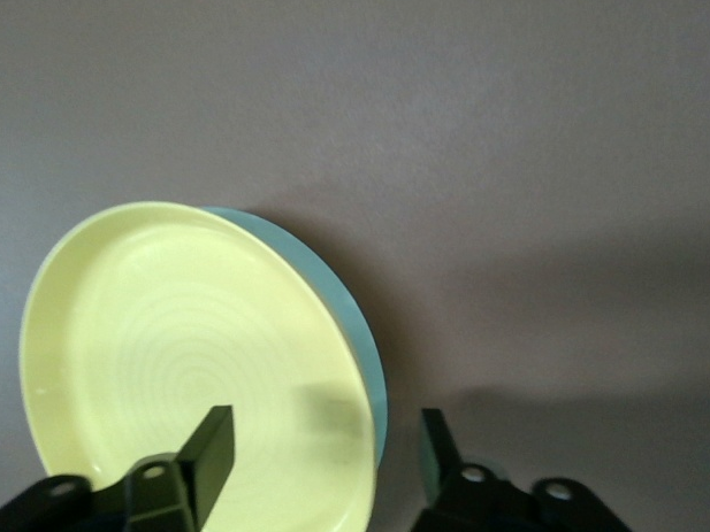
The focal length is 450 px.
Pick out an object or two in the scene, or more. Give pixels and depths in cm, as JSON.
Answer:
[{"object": "yellow plate", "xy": [185, 347], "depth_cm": 22.0}]

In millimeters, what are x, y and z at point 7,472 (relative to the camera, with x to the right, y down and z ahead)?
(-246, 147, 315)

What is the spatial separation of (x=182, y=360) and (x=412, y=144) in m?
0.152

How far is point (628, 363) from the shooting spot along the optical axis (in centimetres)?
16.0

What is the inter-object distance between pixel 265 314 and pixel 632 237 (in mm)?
148

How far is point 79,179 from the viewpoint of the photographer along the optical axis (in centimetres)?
25.1

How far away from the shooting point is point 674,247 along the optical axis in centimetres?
15.0

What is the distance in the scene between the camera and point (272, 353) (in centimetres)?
20.1

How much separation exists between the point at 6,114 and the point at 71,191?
0.223ft

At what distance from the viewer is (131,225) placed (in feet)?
0.684

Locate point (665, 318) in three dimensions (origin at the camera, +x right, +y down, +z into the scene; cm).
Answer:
(10.9, 1.9, 15.4)

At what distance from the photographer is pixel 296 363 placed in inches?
7.74

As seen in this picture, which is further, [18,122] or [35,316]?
[18,122]

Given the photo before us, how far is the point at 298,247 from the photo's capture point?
197mm

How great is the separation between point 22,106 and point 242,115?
154mm

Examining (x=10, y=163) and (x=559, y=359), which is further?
(x=10, y=163)

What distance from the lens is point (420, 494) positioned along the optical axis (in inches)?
7.75

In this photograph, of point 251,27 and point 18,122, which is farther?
point 18,122
